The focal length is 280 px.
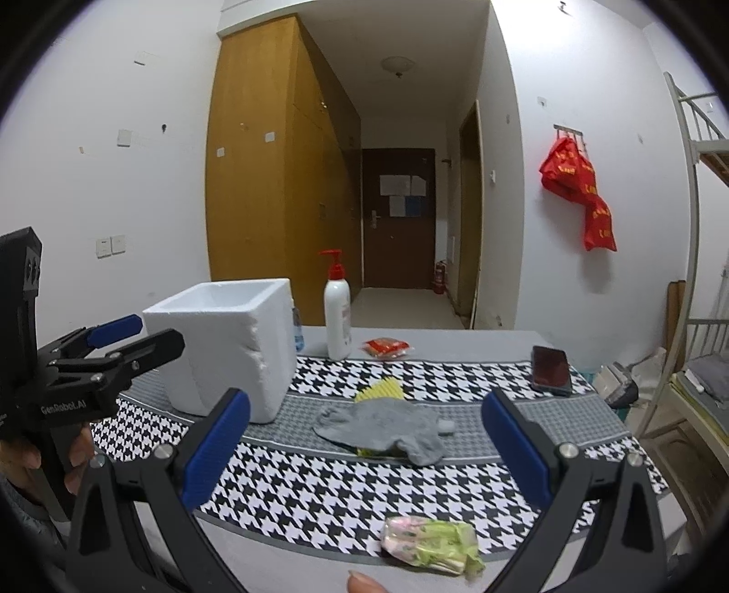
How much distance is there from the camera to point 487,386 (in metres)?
0.405

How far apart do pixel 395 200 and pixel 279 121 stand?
2592 millimetres

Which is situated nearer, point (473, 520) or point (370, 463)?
point (473, 520)

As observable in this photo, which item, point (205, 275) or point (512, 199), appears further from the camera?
point (205, 275)

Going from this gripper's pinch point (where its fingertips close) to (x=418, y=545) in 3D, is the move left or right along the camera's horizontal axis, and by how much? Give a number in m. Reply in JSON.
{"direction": "right", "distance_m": 0.039}

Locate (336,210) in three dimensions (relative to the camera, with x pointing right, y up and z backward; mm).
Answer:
(-271, 932, -2490)

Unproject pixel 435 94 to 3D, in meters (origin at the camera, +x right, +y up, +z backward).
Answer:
(0.811, 2.491, -2.436)

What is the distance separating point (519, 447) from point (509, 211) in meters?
1.617

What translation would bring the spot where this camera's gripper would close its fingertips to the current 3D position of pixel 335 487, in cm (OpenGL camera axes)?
(-3.1, -14.3, -11.3)

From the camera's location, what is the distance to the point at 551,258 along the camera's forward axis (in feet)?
3.875

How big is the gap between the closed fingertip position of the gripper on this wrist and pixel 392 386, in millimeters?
240

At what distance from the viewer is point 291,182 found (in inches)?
57.95

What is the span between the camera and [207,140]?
4.397 ft

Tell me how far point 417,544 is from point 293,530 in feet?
0.366

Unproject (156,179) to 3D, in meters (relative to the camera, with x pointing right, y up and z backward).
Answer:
(-1.085, 0.682, -1.035)

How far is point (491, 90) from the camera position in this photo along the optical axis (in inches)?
49.83

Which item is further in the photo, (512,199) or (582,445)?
(512,199)

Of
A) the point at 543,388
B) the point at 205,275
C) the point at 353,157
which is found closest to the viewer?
the point at 543,388

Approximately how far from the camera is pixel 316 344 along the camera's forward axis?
1.879 ft

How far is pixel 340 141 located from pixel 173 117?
172.8 cm

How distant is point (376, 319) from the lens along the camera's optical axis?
2817 millimetres

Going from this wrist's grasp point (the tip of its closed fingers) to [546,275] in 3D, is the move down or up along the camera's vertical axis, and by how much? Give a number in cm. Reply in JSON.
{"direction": "up", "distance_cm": 21.4}

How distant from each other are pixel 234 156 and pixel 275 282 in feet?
4.700

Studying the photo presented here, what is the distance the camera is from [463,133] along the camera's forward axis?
7.310ft

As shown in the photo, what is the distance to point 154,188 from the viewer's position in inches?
40.81

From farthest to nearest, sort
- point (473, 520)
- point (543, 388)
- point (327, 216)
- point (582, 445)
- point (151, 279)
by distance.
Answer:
point (327, 216)
point (151, 279)
point (543, 388)
point (582, 445)
point (473, 520)

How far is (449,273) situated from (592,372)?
2.268 m
